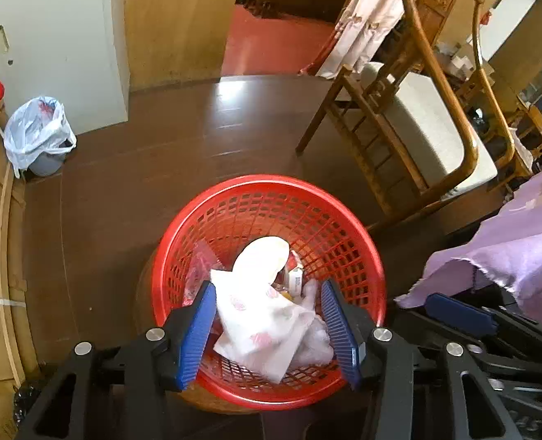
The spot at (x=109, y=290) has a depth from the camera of 61.2 centimetres.
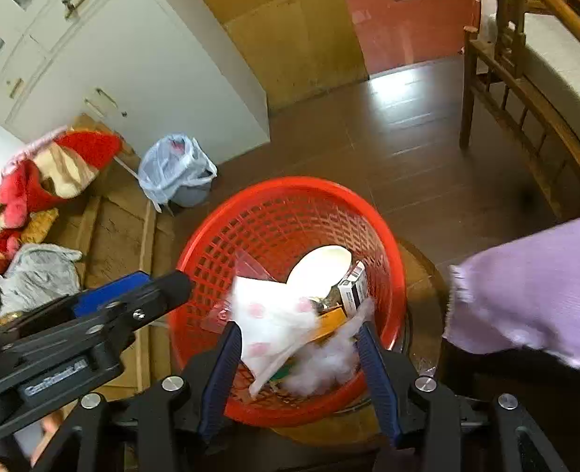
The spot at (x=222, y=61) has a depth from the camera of 86.0 centimetres.
